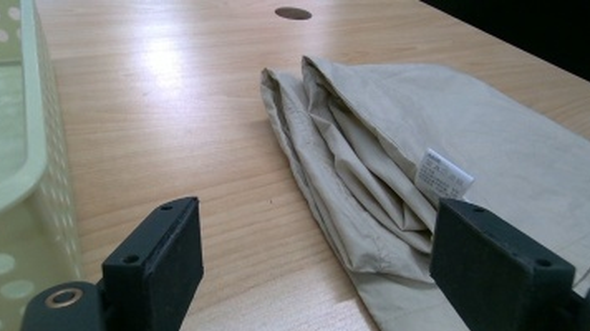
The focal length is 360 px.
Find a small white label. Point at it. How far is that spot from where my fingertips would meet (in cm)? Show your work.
Where the fingertips would meet: at (317, 222), depth ≈ 11.4 cm
Small white label: at (443, 181), depth ≈ 17.0 cm
Ahead = object depth − fingertip depth = 17.0 − 11.4 = 5.6 cm
Right of the fingertips ≈ 6.5 cm
Down from the fingertips ≈ -1.6 cm
Distance = √(ahead² + right² + down²) = √(5.6² + 6.5² + (-1.6)²) = 8.7 cm
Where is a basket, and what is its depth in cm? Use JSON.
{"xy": [7, 242], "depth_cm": 10.5}
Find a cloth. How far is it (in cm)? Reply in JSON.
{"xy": [360, 116], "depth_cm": 21.7}
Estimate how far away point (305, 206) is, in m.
0.215
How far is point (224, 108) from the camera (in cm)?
28.4
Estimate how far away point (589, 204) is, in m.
0.215
